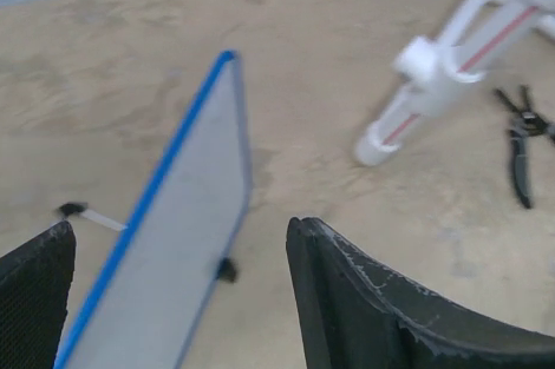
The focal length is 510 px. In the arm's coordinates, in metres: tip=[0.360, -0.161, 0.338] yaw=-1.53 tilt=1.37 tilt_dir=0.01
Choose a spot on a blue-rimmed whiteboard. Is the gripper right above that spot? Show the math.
Blue-rimmed whiteboard: pixel (121, 353)
Spot straight below the gripper: (149, 340)
Gap right in the picture ≈ -0.018 m
Gap up in the picture ≈ -0.013 m
Picture right, in the arm's axes = (cos(yaw), sin(yaw)) = (cos(-1.53), sin(-1.53)) = (0.041, -0.999)
Picture up, in the arm's axes = (-sin(yaw), cos(yaw)) = (0.999, 0.041)
Move = gap right × picture right + gap up × picture up = -0.018 × (0.041, -0.999) + (-0.013) × (0.999, 0.041) = (-0.014, 0.017) m
Goal = tip + move = (0.360, -0.161) + (-0.014, 0.017) = (0.346, -0.144) m
Distance to move = √((-0.014)² + 0.017²) = 0.022 m
Lined up (within 0.02 m)? 0.022 ≥ 0.02, so no
